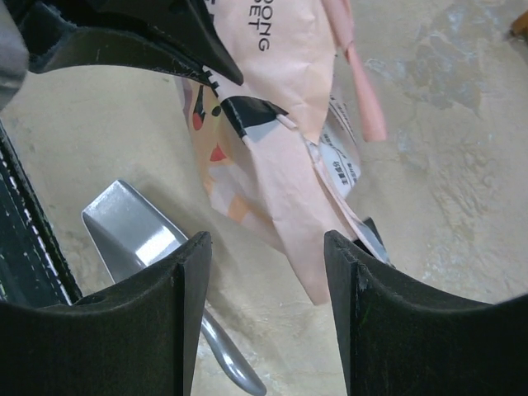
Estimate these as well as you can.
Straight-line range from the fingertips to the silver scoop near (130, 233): 0.212 metres.
